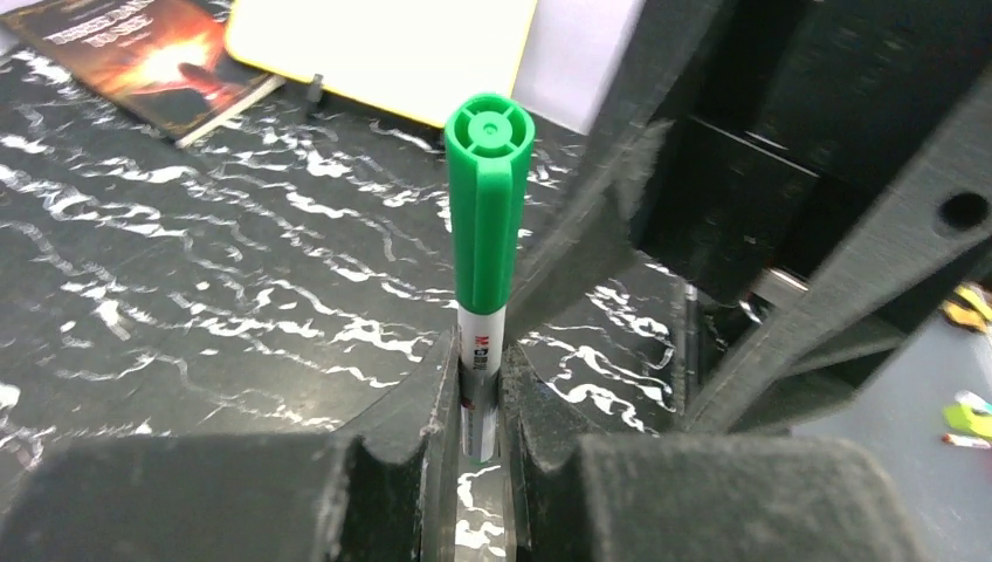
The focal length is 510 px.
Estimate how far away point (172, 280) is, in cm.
40.0
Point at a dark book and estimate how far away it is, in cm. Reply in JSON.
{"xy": [139, 47], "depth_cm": 49.8}
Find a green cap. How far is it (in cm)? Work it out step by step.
Location: (490, 125)
Edges: (449, 198), (522, 209)
Apparent span = √((522 - 449)² + (209 - 198)²) = 74 px
Physical span ≈ 1.1 cm
Depth = focal length · physical span / apparent span = 510 · 1.1 / 74 = 7.6 cm
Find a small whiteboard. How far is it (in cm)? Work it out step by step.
Location: (404, 55)
Edges: (246, 63), (518, 63)
Apparent span = 518 - 246 = 272 px
Physical span ≈ 29.2 cm
Depth = focal length · physical span / apparent span = 510 · 29.2 / 272 = 54.8 cm
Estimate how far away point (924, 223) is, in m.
0.10
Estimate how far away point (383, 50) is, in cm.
54.6
